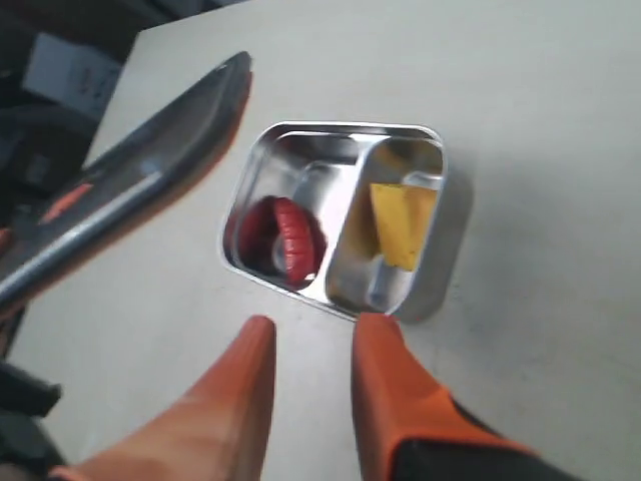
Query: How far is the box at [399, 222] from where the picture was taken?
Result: 14.9 in.
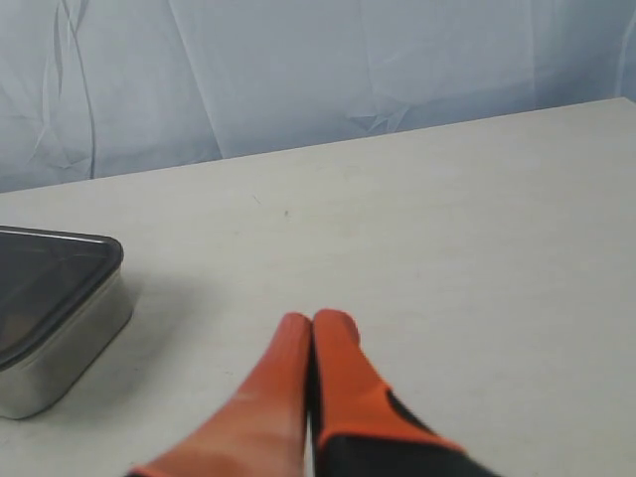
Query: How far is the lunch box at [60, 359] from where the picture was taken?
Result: 13.7 in.
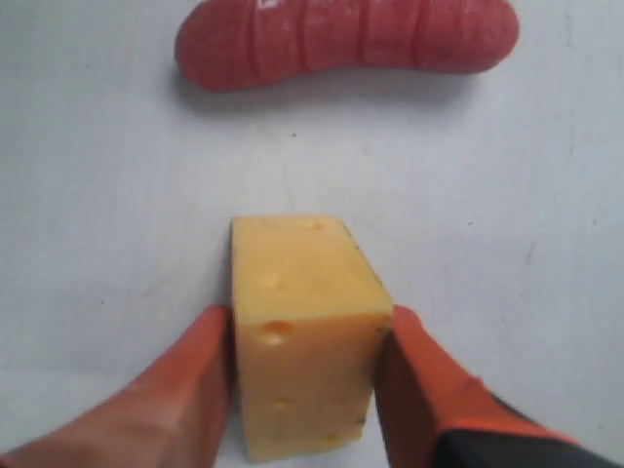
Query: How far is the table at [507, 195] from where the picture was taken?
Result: 6.4 in.
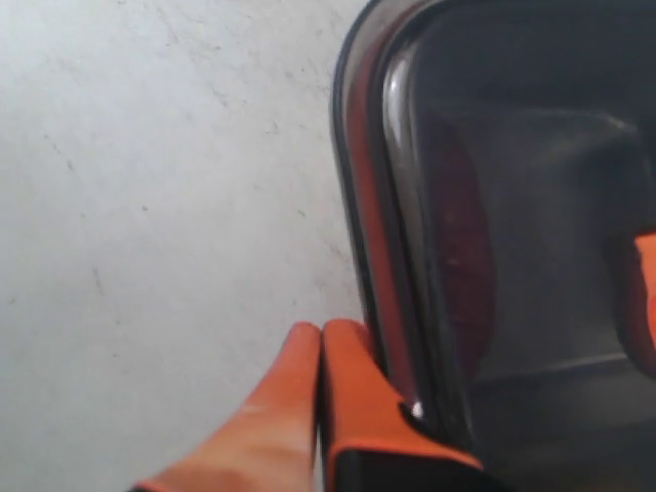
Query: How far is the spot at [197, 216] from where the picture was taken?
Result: 6.8 in.
